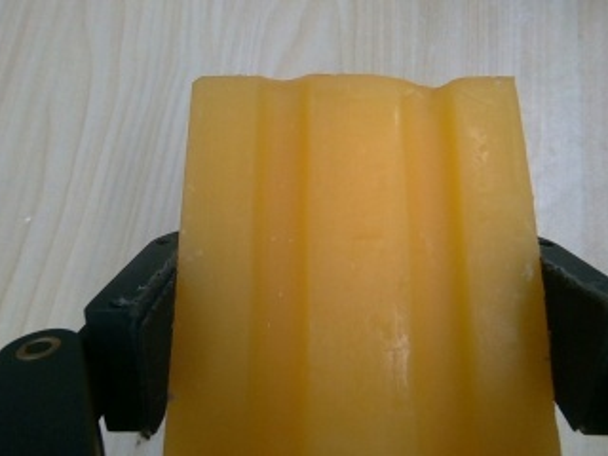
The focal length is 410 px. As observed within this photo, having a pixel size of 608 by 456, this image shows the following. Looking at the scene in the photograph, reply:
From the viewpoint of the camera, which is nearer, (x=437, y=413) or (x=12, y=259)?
(x=437, y=413)

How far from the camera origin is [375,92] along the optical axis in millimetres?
81

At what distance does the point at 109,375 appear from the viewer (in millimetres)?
68

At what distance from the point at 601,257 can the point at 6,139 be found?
0.975ft

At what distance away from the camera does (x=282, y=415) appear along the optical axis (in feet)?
0.233

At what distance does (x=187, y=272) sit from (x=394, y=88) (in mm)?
54

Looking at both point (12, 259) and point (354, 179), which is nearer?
point (354, 179)

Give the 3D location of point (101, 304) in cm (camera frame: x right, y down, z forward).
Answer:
(-3.2, 1.2, 6.6)

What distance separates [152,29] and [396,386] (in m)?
0.230

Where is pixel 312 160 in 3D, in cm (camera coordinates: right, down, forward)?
(0.2, -1.3, 7.9)

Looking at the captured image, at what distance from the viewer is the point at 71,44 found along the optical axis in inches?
9.01

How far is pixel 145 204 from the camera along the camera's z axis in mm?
204

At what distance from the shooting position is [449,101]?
81mm

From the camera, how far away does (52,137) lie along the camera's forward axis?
21.6cm

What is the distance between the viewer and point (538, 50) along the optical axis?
205 mm

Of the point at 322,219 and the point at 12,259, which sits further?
the point at 12,259

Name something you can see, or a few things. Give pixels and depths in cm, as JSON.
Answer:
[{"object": "toy", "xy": [356, 276], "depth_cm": 7.4}]
